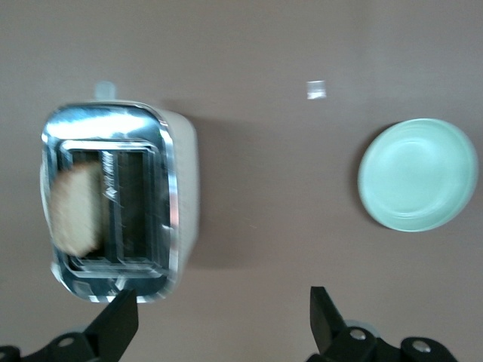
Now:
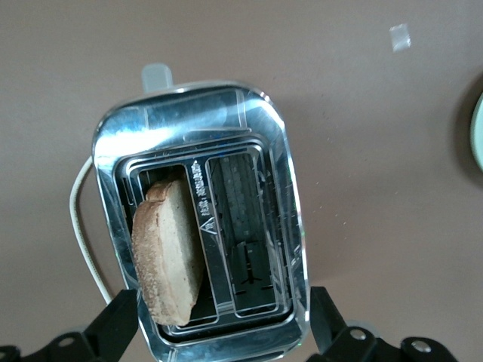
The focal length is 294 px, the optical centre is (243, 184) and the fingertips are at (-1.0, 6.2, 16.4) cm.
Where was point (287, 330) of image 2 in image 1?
[154, 282]
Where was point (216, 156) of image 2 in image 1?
[124, 151]
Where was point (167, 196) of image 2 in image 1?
[83, 169]
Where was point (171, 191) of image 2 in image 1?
[90, 167]
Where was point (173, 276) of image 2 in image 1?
[74, 220]
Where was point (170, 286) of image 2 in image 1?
[69, 226]
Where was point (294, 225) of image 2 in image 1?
[166, 205]
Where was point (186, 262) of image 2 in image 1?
[94, 217]
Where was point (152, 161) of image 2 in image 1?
[80, 145]
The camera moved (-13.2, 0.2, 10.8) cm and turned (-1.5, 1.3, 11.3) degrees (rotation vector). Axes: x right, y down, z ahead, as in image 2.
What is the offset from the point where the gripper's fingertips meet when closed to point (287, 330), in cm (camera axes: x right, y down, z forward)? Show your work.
Same point in image 1: (154, 282)
Lens distortion: small
With the camera's turn undone = (154, 282) rotated by (1.5, -1.3, -11.3) degrees = (168, 290)
Shift in x = 168 - 287 = -119 px
Pixels from centre = 168 - 243 = -75 px
Depth = (focal length * move right - pixels from centre * move ahead) / shift = (294 * (-13.2) - (-75) * 10.8) / (-119) = (-3880.8 - (-810)) / (-119) = -3070.8 / (-119) = 25.8 cm
Right of the camera: about 3.8 cm
Down from the camera: about 13.0 cm
Offset = (right, down, depth) - fingertips = (3.8, 13.0, 25.8) - (-1.0, 6.2, 16.4) = (4.8, 6.8, 9.4) cm
If I closed now, would that point be between the fingertips? no
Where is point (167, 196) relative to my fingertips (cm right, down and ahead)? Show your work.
Same point in image 1: (83, 169)
Lens distortion: small
With the camera's turn undone = (83, 169) rotated by (1.5, -1.3, -11.3) degrees = (74, 194)
Shift in x = 74 - 167 = -93 px
Pixels from centre = 74 - 243 = -169 px
Depth = (focal length * move right - pixels from centre * move ahead) / shift = (294 * (-13.2) - (-169) * 10.8) / (-93) = (-3880.8 - (-1825.2)) / (-93) = -2055.6 / (-93) = 22.1 cm
Right of the camera = (x - centre x) * depth / focal length = (167 - 243) * 22.1 / 294 = -5.7 cm
Down from the camera = (y - centre y) * depth / focal length = (196 - 184) * 22.1 / 294 = 0.9 cm
Offset = (right, down, depth) - fingertips = (-5.7, 0.9, 22.1) - (-1.0, 6.2, 16.4) = (-4.7, -5.3, 5.7) cm
If I closed now, would that point be between the fingertips? no
